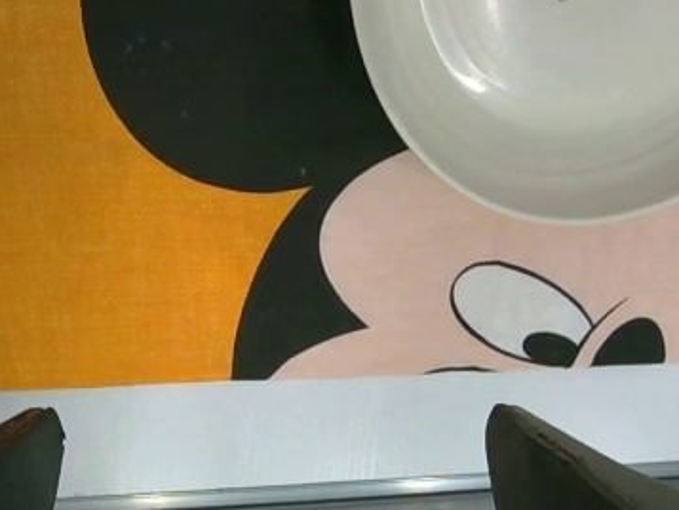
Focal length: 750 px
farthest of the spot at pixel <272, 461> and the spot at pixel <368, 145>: The spot at pixel <272, 461>.
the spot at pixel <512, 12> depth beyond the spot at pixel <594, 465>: 6.9 inches.
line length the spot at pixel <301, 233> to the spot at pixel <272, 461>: 4.5 inches.
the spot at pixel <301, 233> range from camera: 11.8 inches.
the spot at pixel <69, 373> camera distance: 11.7 inches.
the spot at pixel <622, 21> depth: 11.7 inches.
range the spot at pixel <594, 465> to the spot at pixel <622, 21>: 9.1 inches.
